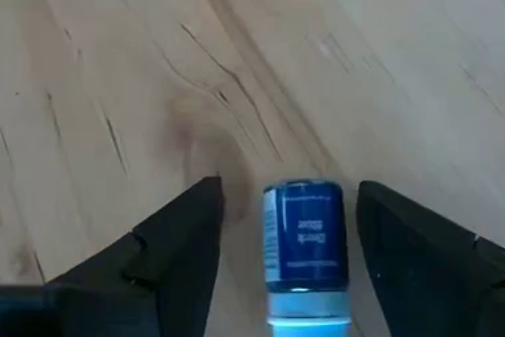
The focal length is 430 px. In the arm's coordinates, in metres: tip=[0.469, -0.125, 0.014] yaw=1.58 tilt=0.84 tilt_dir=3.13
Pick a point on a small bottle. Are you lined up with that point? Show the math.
Small bottle: at (313, 304)
Going straight down, the gripper lands at: (297, 202)
Error right in the picture ~ 0.001 m
Error up in the picture ~ -0.025 m
Picture right, in the arm's axes = (cos(yaw), sin(yaw)) = (cos(1.58), sin(1.58)) = (-0.009, 1.000)
Picture up, in the arm's axes = (-sin(yaw), cos(yaw)) = (-1.000, -0.009)
Move = error right * picture right + error up * picture up = 0.001 * (-0.009, 1.000) + (-0.025) * (-1.000, -0.009) = (0.025, 0.001) m
New position = tip + move = (0.469, -0.125) + (0.025, 0.001) = (0.494, -0.124) m
Length of the move = sqrt(0.025**2 + 0.001**2) = 0.025 m
Lined up (within 0.02 m)? 0.025 >= 0.02, so no
